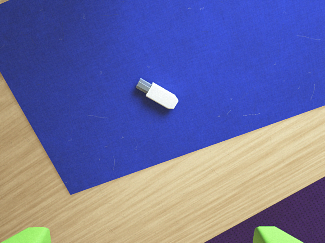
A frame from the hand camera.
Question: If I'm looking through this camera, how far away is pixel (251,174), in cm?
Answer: That's 37.6cm.

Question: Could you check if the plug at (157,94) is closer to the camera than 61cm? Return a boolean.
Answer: true

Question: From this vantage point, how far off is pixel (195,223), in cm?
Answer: 39.9cm.

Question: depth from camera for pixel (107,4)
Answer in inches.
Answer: Approximately 11.8in.

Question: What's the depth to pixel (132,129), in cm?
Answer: Pixel (132,129) sits about 34.7cm away.

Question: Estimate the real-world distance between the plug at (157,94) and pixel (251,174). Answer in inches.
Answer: Looks like 6.8in.

